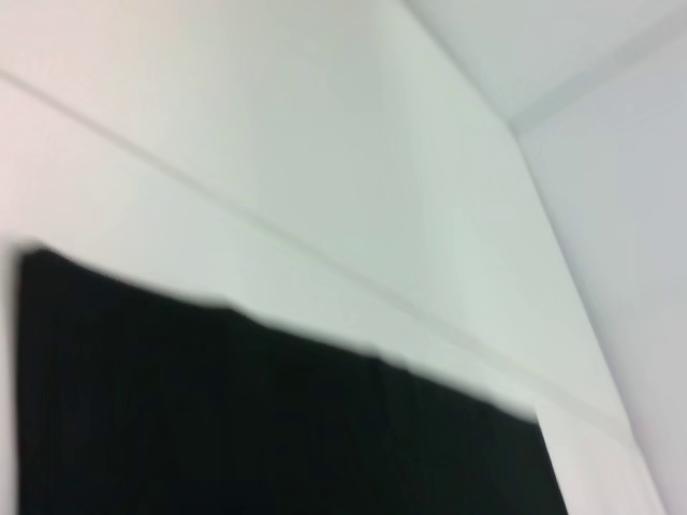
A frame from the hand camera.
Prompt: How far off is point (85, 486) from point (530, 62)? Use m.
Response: 0.948 m

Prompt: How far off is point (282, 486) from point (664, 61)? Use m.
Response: 0.875 m

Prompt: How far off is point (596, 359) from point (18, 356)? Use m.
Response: 0.794 m

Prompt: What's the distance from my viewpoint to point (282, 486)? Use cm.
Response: 30.9 cm

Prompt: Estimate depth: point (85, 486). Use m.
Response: 0.235 m

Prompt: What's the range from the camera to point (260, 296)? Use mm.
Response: 368 mm

